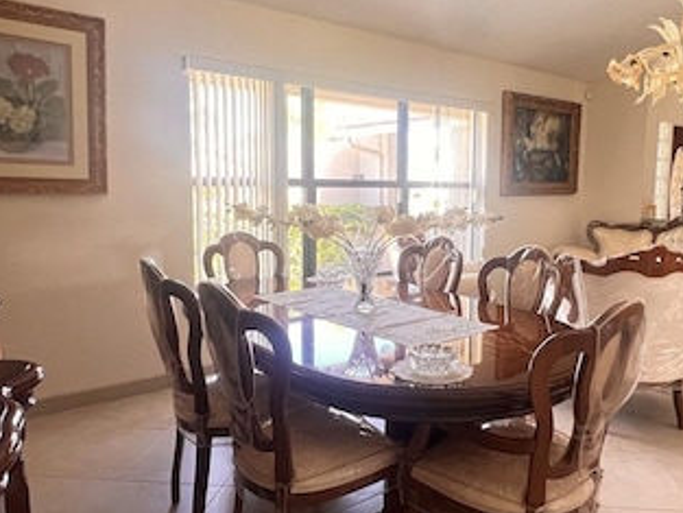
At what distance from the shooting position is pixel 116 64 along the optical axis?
3289mm

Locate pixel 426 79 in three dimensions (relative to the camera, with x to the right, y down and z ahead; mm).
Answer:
(745, -1486, 4608)

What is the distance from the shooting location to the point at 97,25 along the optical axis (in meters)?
3.19

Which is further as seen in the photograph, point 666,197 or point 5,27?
point 666,197

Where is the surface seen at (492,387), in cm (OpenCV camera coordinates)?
(43, 36, 154)

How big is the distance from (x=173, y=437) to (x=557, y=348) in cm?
228

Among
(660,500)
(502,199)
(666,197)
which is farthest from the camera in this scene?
(666,197)

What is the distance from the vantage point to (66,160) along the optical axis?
3195 mm

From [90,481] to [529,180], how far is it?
4.49 metres

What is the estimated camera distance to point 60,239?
10.7 feet

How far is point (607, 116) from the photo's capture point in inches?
231

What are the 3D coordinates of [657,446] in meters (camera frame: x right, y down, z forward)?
(1.61, 0.95, 2.69)

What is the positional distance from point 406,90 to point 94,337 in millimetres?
2839

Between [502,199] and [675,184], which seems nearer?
[502,199]

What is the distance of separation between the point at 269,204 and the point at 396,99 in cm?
142

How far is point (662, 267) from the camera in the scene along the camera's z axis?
268cm

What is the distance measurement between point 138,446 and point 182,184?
1511mm

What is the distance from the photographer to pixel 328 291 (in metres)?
2.88

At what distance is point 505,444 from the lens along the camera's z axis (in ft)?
5.37

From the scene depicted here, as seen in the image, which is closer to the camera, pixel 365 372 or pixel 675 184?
pixel 365 372

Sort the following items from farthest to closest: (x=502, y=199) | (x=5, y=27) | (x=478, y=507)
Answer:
(x=502, y=199)
(x=5, y=27)
(x=478, y=507)

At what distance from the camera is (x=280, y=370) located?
1560 mm

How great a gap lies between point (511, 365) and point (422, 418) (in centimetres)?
36
